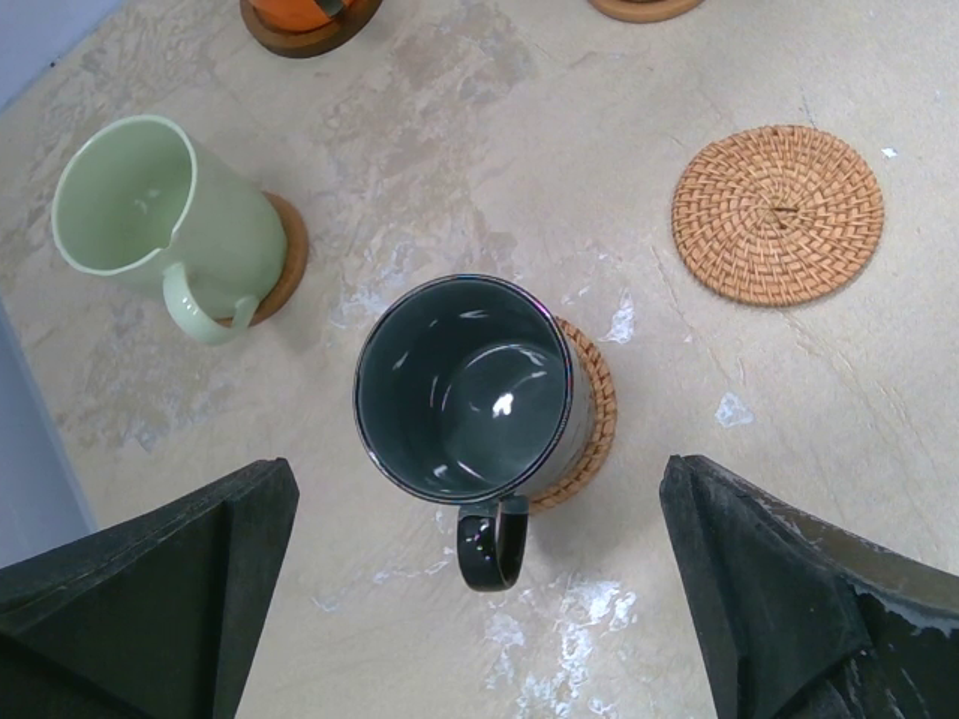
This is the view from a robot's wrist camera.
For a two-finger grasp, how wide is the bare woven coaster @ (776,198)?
9.9 centimetres.
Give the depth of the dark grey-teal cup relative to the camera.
33.6 centimetres.
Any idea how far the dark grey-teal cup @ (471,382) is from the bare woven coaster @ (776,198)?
18.0 centimetres.
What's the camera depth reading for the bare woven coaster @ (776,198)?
32.1 centimetres.
